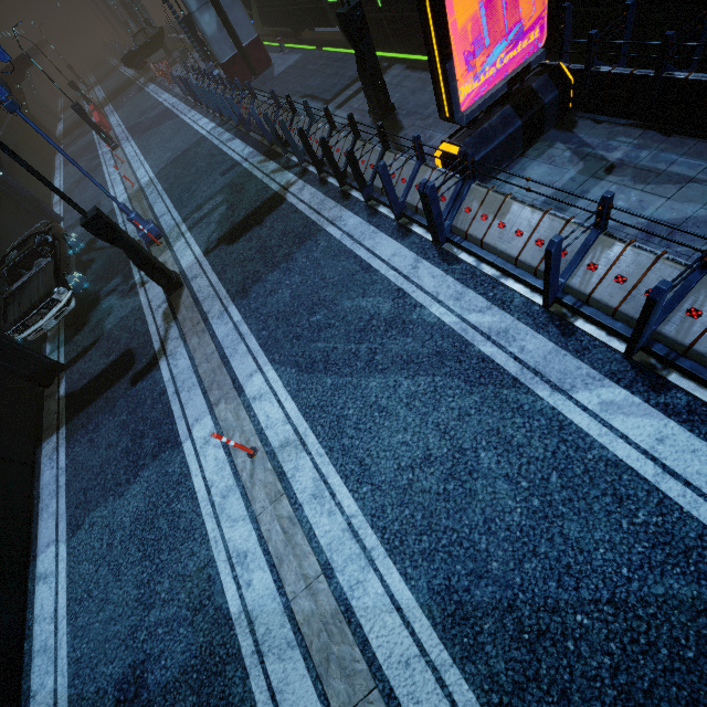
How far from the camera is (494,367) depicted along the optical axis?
5.07 m

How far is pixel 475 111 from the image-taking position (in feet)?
20.2

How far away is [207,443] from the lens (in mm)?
6484

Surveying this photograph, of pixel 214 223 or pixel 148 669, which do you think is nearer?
pixel 148 669

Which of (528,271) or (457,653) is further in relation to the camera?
(528,271)

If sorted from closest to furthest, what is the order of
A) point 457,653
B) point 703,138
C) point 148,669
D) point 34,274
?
point 457,653 < point 148,669 < point 703,138 < point 34,274

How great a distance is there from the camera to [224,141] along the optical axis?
14109 mm

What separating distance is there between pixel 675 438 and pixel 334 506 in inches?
163

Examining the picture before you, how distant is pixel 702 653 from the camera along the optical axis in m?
3.06

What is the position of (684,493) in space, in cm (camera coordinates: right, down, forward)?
(338, 143, 361)

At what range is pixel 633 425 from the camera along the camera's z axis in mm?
4066

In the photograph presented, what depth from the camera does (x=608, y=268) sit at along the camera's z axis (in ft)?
14.9

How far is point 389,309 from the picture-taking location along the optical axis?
638cm

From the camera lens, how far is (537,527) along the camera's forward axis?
3.95 meters

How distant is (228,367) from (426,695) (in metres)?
5.96

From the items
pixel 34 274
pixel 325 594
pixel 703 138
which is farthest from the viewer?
pixel 34 274

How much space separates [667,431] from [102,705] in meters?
8.04

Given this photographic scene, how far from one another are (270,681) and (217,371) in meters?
5.06

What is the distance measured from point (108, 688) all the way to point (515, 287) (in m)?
8.27

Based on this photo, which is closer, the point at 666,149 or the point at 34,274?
the point at 666,149

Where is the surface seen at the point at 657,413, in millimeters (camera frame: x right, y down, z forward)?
(3474, 687, 4035)

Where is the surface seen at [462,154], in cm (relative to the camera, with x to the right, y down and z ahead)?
(178, -327, 579)

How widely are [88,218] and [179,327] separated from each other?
2.94m
